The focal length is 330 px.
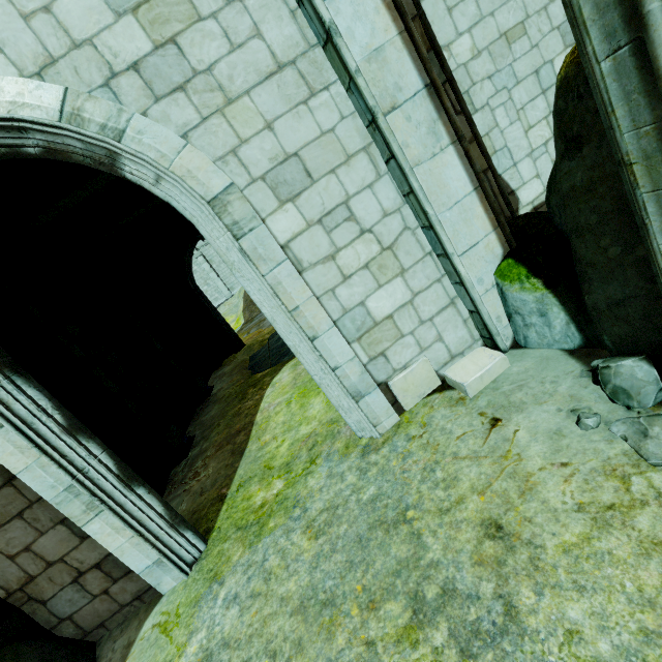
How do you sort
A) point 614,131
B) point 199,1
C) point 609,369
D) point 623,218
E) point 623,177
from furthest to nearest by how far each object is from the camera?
point 199,1
point 609,369
point 623,218
point 623,177
point 614,131

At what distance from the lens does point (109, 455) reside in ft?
12.3

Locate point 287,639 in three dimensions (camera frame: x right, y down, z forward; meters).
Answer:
(-0.35, 2.43, 2.61)

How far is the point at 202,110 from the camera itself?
3.10 m

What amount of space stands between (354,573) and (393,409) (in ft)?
6.01

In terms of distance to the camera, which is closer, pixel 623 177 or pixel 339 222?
pixel 623 177

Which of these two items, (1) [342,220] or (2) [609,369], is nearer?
(2) [609,369]

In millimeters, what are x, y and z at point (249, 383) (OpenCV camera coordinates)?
(-2281, 1467, 9297)

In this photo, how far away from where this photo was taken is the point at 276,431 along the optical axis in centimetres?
595

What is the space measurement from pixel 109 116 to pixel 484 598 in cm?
468

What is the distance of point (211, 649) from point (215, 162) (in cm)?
445

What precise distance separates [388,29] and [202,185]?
2210 millimetres

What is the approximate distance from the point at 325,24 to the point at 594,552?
4.40m

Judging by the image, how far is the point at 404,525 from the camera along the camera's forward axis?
2.87 meters

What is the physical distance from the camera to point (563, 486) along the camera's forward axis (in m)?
2.36

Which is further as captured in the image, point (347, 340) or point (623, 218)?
point (347, 340)

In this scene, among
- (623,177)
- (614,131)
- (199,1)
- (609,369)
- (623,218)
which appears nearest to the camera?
(614,131)

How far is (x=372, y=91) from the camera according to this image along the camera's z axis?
307 cm

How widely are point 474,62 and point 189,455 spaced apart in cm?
890

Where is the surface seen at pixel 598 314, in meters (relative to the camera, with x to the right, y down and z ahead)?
(2.22, -0.13, 2.75)

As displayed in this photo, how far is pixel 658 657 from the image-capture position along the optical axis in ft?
5.00

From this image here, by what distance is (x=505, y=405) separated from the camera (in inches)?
129

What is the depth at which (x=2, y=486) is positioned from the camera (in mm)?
3389
